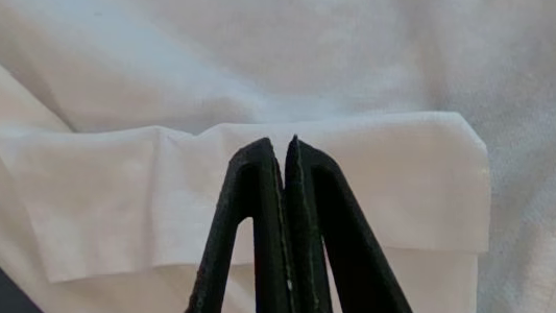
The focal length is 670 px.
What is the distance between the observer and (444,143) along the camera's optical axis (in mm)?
239

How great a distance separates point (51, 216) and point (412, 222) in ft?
0.515

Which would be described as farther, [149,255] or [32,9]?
[32,9]

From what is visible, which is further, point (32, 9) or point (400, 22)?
point (32, 9)

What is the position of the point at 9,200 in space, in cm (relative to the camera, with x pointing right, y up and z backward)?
(-13.0, -2.1, -31.5)

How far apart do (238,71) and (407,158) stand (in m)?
0.087

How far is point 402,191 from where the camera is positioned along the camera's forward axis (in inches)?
9.61

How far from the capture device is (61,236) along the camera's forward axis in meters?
0.292

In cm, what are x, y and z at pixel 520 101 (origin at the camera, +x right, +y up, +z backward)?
(8.5, 1.9, -24.8)

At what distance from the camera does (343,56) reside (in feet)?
0.910

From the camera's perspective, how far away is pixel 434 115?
0.796 feet

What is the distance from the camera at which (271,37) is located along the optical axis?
11.37 inches

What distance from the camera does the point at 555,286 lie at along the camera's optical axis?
0.759ft

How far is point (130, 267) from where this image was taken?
10.99 inches

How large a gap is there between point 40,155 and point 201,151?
0.078m

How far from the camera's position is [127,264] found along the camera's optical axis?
280mm

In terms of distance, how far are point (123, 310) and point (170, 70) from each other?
107mm

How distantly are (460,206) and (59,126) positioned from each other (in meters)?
0.185

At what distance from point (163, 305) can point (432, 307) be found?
0.109 meters

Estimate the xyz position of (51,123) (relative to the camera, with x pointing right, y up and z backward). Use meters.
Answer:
(-0.108, 0.016, -0.312)
